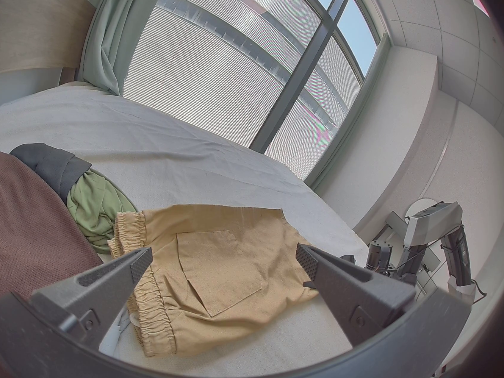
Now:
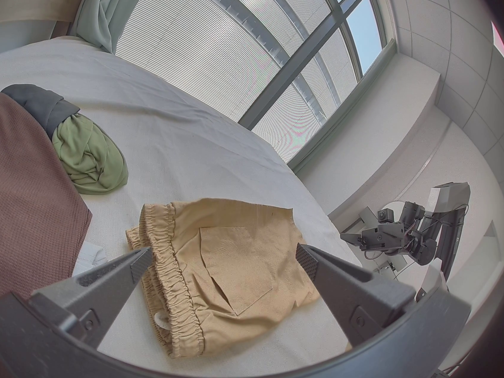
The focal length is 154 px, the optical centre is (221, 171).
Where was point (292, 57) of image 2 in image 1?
[293, 73]
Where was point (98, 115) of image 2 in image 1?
[109, 166]
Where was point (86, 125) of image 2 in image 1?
[99, 184]
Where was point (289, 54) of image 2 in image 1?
[289, 70]
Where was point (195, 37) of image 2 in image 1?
[196, 70]
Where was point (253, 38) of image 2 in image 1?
[253, 61]
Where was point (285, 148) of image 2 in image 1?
[300, 165]
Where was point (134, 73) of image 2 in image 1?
[143, 113]
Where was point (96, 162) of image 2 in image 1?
[112, 223]
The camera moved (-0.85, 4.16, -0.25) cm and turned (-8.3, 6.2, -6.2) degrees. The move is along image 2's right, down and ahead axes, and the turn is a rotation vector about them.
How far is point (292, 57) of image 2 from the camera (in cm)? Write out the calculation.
In image 1: (293, 73)
Lens distortion: too large to triangulate
Estimated depth ≈ 115.9 cm
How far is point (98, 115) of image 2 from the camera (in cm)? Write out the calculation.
In image 1: (109, 166)
Lens distortion: too large to triangulate
Estimated depth ≈ 26.6 cm
